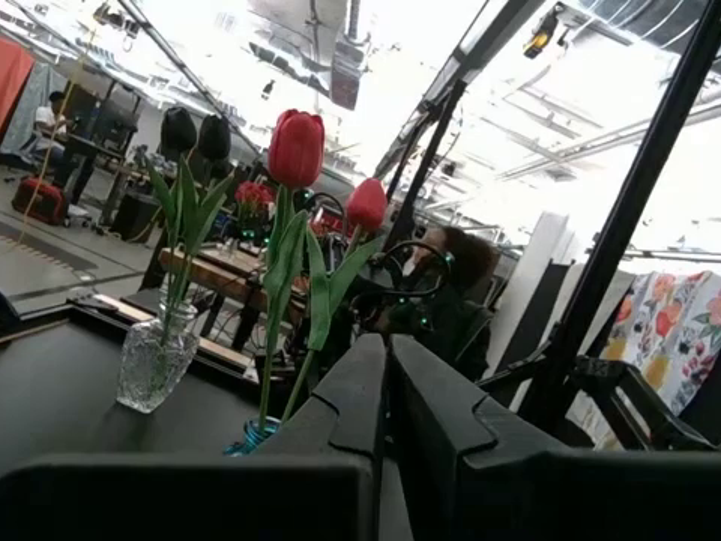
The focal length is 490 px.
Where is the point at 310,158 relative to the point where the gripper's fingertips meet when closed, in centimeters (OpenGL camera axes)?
(-3.6, 8.6, -17.6)

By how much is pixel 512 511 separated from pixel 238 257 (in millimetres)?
2215

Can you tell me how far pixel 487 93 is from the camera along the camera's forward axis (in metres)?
4.46

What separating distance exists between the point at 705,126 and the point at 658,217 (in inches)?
58.89

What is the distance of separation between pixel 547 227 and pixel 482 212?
826 mm

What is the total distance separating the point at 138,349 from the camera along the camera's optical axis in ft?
1.78

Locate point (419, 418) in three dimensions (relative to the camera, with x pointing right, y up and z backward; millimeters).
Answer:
(9, -23, -77)

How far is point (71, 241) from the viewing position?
14.867 feet

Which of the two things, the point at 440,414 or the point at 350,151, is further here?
the point at 350,151

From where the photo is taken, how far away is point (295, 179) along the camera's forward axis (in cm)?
28.9

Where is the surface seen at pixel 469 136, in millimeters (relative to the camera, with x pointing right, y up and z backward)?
(1157, 1434, -5240)

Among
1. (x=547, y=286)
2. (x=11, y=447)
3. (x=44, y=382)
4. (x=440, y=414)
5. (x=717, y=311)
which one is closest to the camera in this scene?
(x=440, y=414)

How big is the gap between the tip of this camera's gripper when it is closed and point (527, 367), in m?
0.72

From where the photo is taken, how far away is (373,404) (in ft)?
0.23

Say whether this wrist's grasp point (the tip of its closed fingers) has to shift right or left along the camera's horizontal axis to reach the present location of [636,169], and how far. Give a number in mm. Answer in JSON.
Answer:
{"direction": "right", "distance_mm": 423}

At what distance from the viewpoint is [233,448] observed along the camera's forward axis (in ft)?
1.68

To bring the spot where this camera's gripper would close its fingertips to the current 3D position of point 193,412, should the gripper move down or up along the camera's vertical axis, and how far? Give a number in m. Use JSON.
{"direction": "down", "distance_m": 0.160}

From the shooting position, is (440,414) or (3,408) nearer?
(440,414)

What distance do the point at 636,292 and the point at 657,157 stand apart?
299.7 centimetres

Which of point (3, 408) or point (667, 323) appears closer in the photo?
point (3, 408)

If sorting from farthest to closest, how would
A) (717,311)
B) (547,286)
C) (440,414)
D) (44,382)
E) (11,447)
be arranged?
(547,286), (717,311), (44,382), (11,447), (440,414)

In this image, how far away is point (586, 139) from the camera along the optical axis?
174.73 inches

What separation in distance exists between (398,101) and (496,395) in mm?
4710

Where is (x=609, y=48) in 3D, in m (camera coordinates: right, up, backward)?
(1.713, 1.529, -3.396)

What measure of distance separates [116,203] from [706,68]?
5.81 metres

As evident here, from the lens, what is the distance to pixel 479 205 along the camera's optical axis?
215.89 inches

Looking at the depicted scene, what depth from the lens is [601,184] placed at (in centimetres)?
469.0
